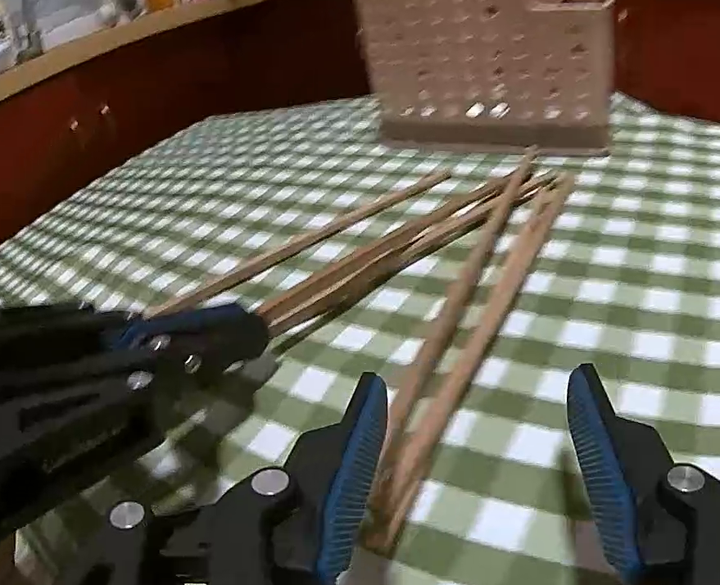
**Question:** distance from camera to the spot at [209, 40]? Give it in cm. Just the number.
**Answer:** 89.1

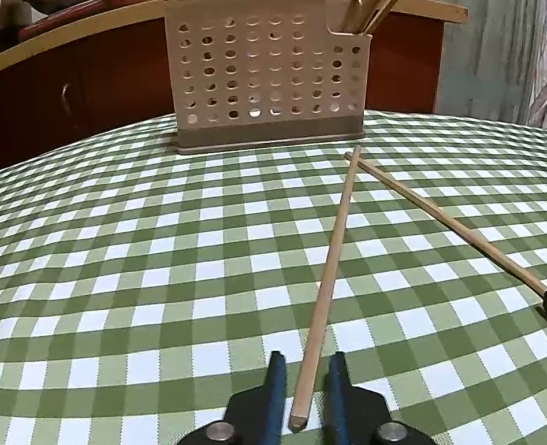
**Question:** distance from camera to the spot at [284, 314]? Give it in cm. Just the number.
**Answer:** 14.7

